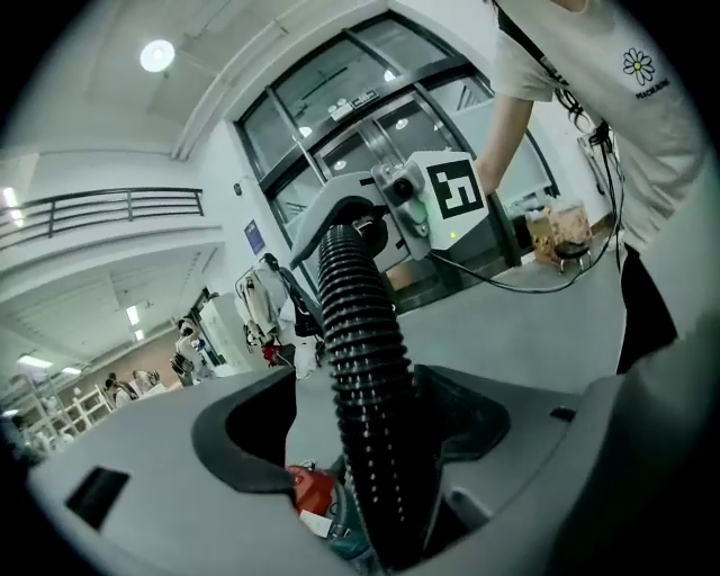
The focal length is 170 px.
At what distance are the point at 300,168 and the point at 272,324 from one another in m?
2.239

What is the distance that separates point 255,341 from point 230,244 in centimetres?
168.6

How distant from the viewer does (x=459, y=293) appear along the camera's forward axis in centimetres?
192.1

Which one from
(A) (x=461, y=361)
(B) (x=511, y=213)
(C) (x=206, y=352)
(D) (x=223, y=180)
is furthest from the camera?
(C) (x=206, y=352)

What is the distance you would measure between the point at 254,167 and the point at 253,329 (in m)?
2.686

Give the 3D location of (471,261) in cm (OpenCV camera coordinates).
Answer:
(137.4, -27.4, 182.2)

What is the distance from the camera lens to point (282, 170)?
6.911 ft

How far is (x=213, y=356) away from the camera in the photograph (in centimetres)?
468.8

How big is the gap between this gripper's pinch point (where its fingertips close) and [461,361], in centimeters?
119.7

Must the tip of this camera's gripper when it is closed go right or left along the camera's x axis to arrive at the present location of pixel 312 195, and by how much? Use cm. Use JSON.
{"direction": "left", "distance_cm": 66.6}

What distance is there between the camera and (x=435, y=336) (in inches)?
55.02

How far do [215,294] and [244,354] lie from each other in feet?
3.966

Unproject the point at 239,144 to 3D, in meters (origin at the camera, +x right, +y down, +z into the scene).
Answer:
(-2.076, -2.449, 2.105)

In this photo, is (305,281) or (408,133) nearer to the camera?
(408,133)

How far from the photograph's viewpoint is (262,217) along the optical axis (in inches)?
85.15

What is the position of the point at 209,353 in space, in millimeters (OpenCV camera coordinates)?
(-5331, 2515, 4741)

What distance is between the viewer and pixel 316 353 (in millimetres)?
2014

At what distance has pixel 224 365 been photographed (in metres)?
4.406

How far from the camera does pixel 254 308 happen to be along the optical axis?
6.676ft

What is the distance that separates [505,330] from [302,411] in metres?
1.785

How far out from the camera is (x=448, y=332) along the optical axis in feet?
4.443

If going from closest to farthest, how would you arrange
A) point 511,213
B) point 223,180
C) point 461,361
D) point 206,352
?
point 461,361, point 511,213, point 223,180, point 206,352

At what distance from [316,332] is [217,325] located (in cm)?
211.2

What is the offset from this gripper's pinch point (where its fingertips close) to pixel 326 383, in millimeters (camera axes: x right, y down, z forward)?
(-318, 938, 1441)

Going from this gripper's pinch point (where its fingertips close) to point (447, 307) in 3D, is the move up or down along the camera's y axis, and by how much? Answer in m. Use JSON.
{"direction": "down", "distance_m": 0.211}

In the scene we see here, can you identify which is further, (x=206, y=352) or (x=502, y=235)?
(x=206, y=352)

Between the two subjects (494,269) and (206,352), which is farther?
(206,352)
